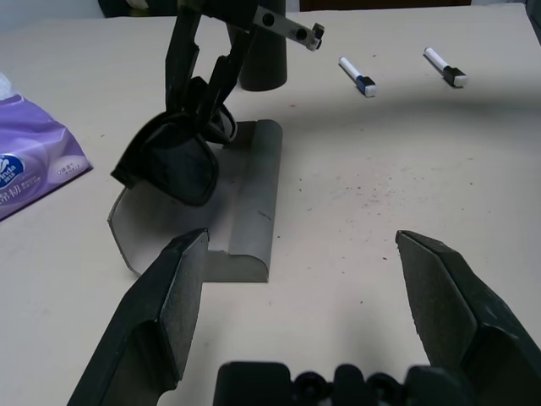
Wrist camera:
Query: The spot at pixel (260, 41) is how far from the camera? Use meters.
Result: about 0.356 m
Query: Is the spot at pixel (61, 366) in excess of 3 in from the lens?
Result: yep
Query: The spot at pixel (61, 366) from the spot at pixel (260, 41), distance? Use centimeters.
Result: about 33.5 cm
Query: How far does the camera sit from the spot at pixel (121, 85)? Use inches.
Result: about 18.7 in
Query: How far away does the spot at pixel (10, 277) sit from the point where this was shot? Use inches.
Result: about 8.7 in
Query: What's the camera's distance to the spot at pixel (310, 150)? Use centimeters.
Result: about 28.9 cm
